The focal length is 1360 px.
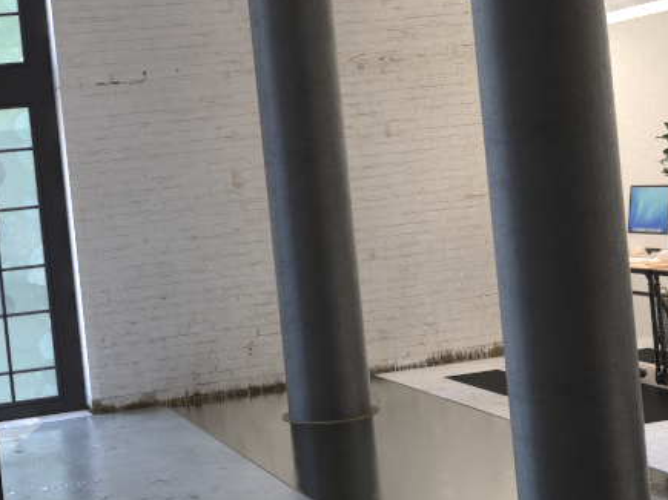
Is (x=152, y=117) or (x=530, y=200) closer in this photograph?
(x=530, y=200)

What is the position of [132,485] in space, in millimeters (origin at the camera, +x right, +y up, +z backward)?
(-1066, -1251, -7189)

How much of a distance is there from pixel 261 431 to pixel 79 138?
97.7 inches

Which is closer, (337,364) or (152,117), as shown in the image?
(337,364)

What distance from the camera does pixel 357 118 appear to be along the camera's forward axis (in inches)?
394

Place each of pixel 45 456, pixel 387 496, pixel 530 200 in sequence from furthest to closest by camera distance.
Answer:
pixel 45 456
pixel 387 496
pixel 530 200

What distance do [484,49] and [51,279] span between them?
4.81 meters

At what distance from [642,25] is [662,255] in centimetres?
249

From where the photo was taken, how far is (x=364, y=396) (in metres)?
8.61

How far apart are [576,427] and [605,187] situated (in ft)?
3.13

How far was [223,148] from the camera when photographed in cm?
966

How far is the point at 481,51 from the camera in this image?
5638 millimetres

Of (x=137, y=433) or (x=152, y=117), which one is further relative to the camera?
(x=152, y=117)

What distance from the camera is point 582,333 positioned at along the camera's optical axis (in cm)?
554

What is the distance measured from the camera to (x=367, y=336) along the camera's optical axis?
10.1 meters

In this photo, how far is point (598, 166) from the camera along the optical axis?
5.53m

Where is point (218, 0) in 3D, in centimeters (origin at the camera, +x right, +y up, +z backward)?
(-82, 177, -961)

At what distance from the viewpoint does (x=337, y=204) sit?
846 cm

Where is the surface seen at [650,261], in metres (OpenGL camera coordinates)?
(1.97, -0.07, -8.91)

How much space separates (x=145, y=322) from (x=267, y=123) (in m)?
1.90

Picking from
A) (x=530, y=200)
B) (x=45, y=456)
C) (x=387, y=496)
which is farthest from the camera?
(x=45, y=456)

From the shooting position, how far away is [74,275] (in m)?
9.52

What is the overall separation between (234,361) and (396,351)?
4.08 feet
